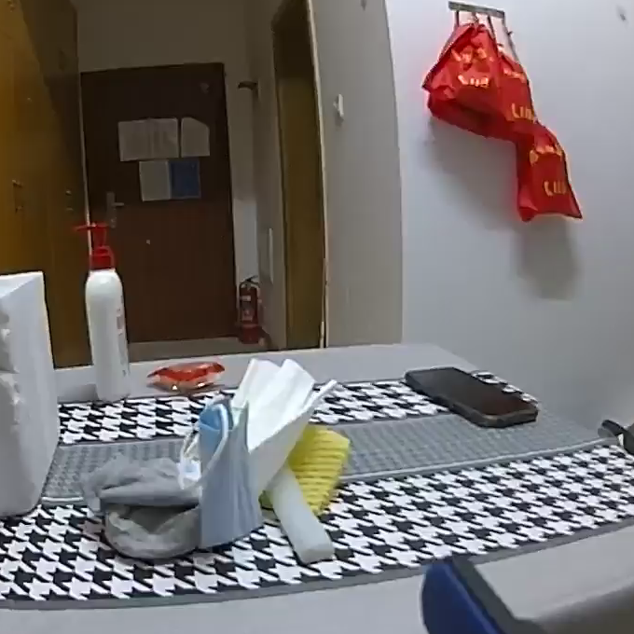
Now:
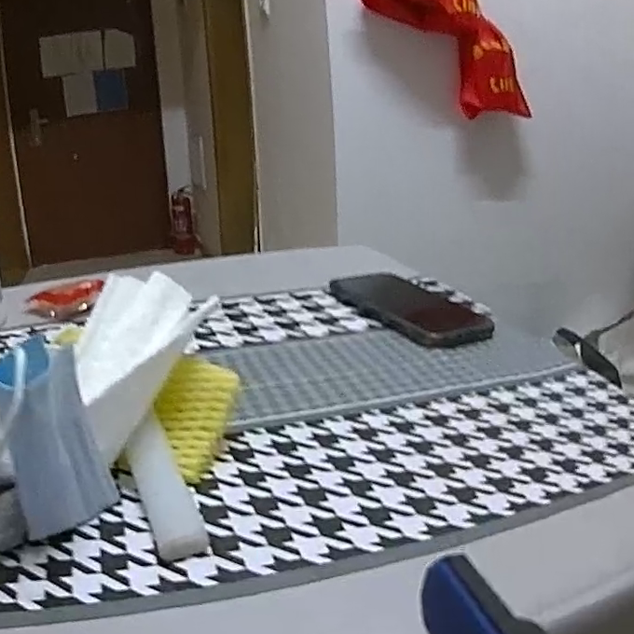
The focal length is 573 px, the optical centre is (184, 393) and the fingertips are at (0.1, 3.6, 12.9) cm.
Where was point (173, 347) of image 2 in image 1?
[303, 417]
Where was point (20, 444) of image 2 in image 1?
[214, 474]
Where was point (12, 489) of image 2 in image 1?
[193, 508]
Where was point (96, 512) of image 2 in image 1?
[247, 532]
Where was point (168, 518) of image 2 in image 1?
[304, 535]
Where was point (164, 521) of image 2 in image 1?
[301, 537]
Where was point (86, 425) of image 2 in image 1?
[248, 468]
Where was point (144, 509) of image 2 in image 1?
[283, 531]
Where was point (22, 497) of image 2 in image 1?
[202, 515]
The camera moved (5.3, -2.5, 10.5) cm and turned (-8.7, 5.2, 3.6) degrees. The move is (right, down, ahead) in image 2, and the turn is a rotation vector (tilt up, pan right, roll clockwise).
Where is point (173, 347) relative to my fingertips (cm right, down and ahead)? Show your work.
Same point in image 1: (303, 417)
Lens distortion: small
Corrected for the turn = (303, 417) rotated by (8.7, -5.2, -3.6) degrees = (249, 324)
Disparity in x = 249 - 173 = 76 px
Pixels from centre = 249 - 184 = 65 px
Depth = (focal length * move right - pixels from centre * move ahead) / disparity = (573 * 5.3 - 65 * 10.5) / 76 = (3036.9 - 682.5) / 76 = 2354.4 / 76 = 31.0 cm
Right of the camera = (x - centre x) * depth / focal length = (173 - 184) * 31.0 / 573 = -0.6 cm
Down from the camera = (y - centre y) * depth / focal length = (347 - 393) * 31.0 / 573 = -2.5 cm
Offset = (right, down, depth) - fingertips = (-0.6, -2.5, 31.0) - (0.1, 3.6, 12.9) = (-0.7, -6.1, 18.1) cm
Between the fingers? no
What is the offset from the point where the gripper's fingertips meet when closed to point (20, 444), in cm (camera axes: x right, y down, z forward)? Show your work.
Same point in image 1: (214, 474)
Lens distortion: small
Corrected for the turn = (214, 474) rotated by (8.7, -5.2, -3.6) degrees = (164, 386)
Disparity in x = 164 - 20 = 144 px
Pixels from centre = 164 - 184 = -20 px
Depth = (focal length * move right - pixels from centre * move ahead) / disparity = (573 * 5.3 - (-20) * 10.5) / 144 = (3036.9 - (-210)) / 144 = 3246.9 / 144 = 22.5 cm
Right of the camera ≈ -6.7 cm
Down from the camera ≈ 2.1 cm
Offset = (right, down, depth) - fingertips = (-6.7, 2.1, 22.5) - (0.1, 3.6, 12.9) = (-6.8, -1.5, 9.6) cm
Between the fingers? no
